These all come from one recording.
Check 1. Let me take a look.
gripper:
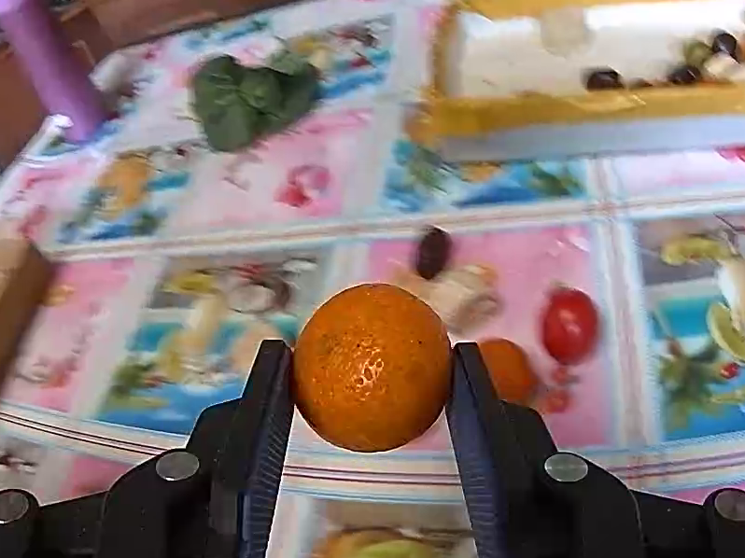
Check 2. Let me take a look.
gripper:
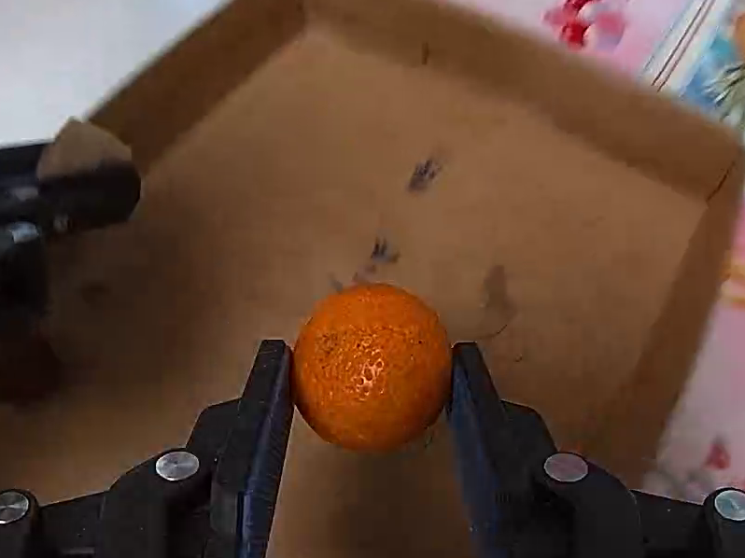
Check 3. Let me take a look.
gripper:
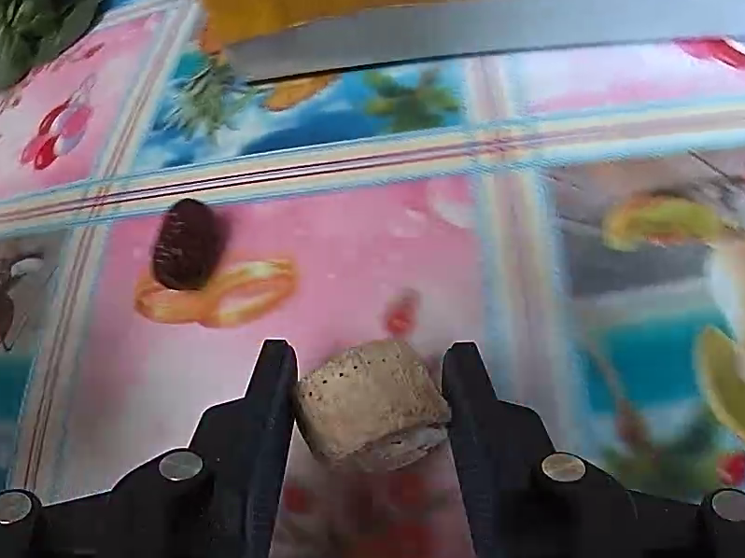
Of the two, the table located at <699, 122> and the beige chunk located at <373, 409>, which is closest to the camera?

beige chunk

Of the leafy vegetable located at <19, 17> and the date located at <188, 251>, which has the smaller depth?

date

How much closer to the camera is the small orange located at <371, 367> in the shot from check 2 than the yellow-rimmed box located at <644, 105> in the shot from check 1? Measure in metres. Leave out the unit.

0.181

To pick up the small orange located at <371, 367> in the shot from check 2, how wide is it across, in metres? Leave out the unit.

0.032

